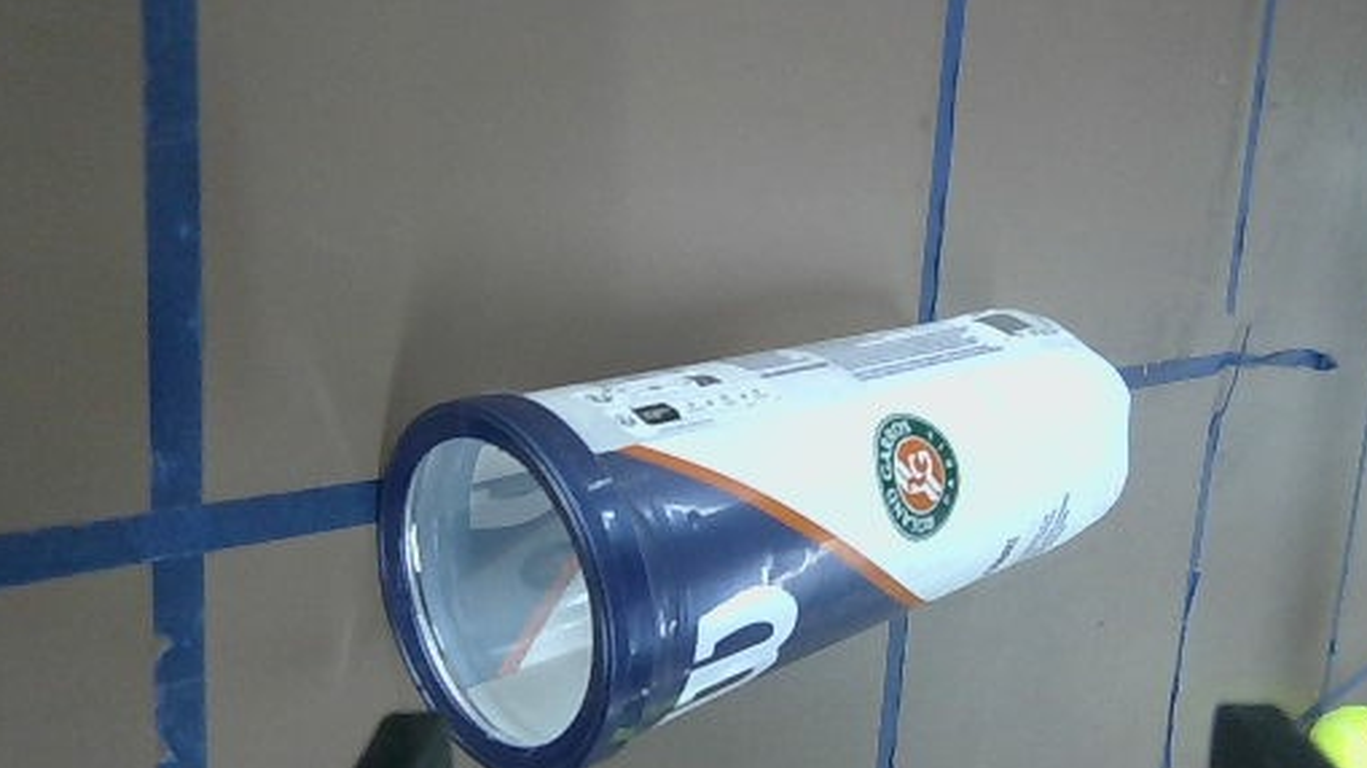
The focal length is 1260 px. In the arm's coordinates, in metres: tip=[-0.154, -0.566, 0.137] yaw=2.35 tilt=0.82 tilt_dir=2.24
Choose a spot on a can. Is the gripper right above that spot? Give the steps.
Can: at (605, 551)
Where the gripper would land: (292, 481)
Gap right in the picture ~ 0.025 m
Gap up in the picture ~ -0.005 m
Picture right, in the arm's axes = (cos(yaw), sin(yaw)) = (cos(2.35), sin(2.35)) = (-0.703, 0.711)
Picture up, in the arm's axes = (-sin(yaw), cos(yaw)) = (-0.711, -0.703)
Move = gap right * picture right + gap up * picture up = 0.025 * (-0.703, 0.711) + (-0.005) * (-0.711, -0.703) = (-0.014, 0.021) m
Target = tip + move = (-0.154, -0.566) + (-0.014, 0.021) = (-0.168, -0.545) m
Distance to move = sqrt((-0.014)**2 + 0.021**2) = 0.025 m
Lined up (within 0.02 m)? 0.025 >= 0.02, so no
